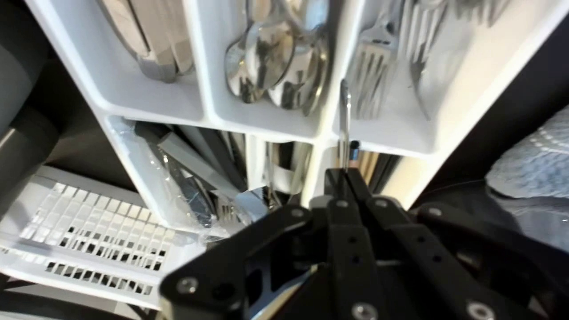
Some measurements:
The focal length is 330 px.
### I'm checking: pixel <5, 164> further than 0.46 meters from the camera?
No

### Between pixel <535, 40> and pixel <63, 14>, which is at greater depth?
Pixel <63, 14>

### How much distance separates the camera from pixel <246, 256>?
~0.096 meters

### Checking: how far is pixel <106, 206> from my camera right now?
~0.440 meters

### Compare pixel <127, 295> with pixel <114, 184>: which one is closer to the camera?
Pixel <114, 184>

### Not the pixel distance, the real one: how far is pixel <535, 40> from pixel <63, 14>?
~0.276 meters

